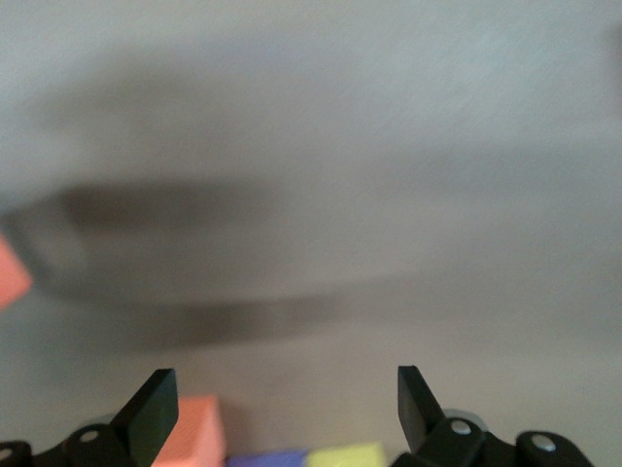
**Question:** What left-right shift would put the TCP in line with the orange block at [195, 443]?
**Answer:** 0.065 m left

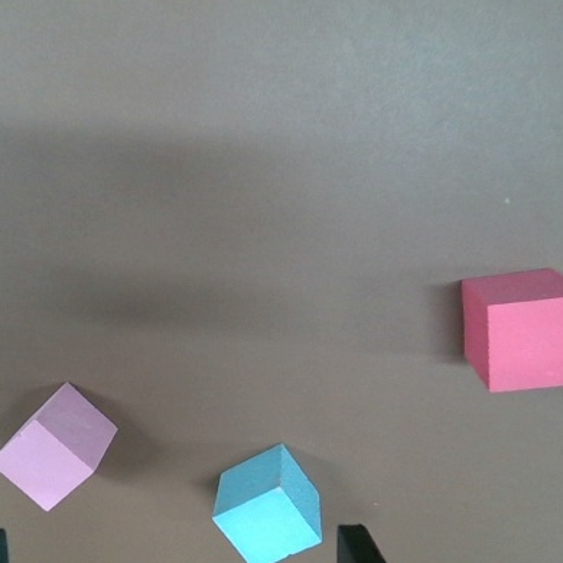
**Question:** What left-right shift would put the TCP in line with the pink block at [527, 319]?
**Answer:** 0.204 m right

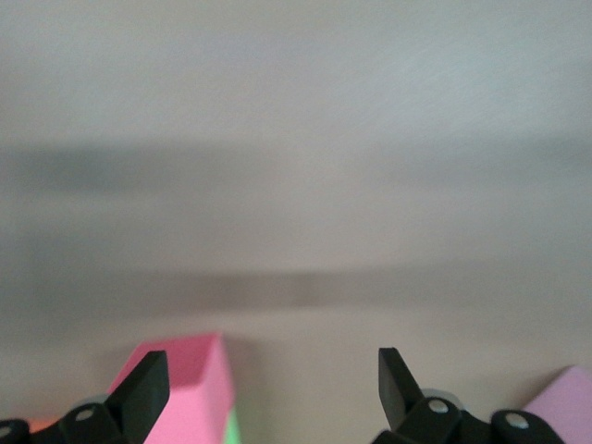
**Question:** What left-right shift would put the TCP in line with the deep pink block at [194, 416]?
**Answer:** 0.050 m left

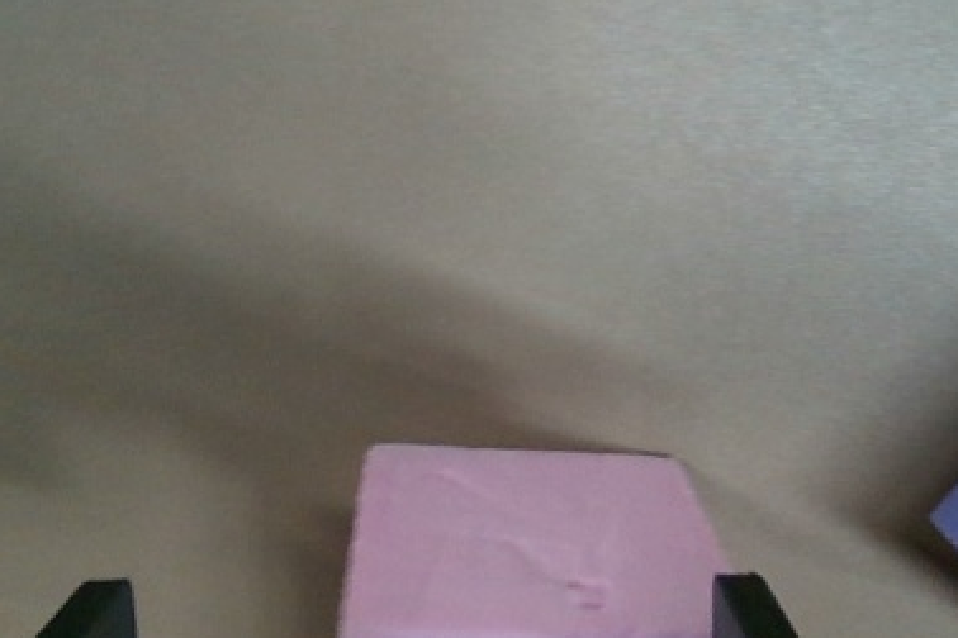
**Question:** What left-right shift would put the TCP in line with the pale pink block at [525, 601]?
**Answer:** 0.016 m right

